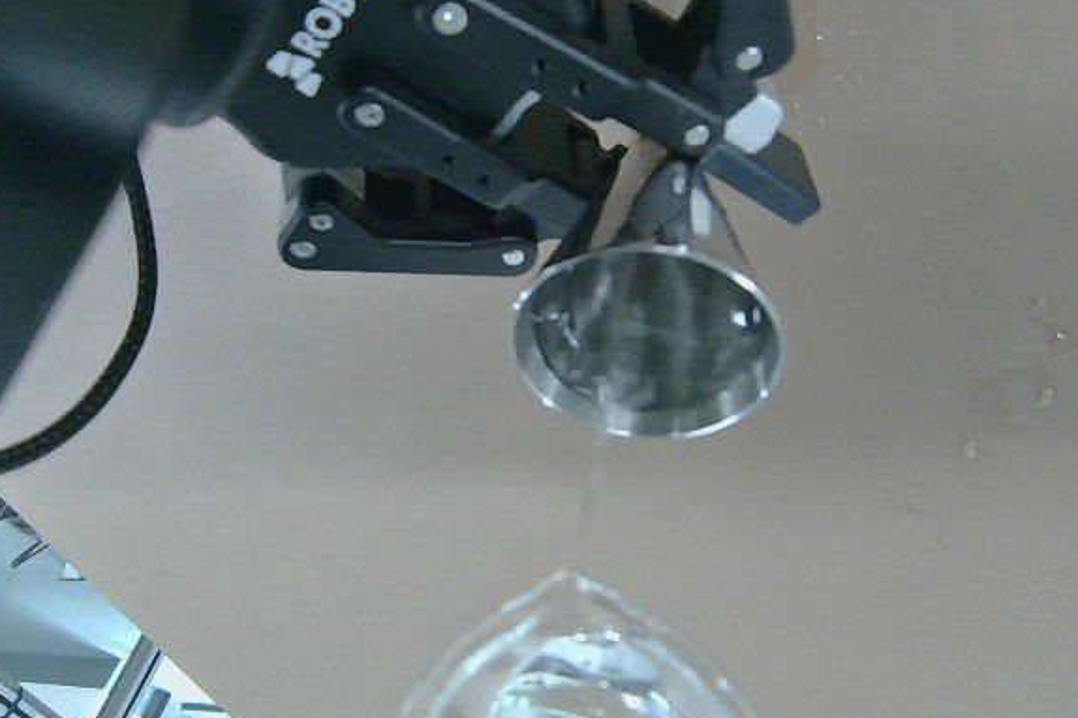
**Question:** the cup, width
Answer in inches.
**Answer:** 1.7 inches.

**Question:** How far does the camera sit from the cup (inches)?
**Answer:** 6.4 inches.

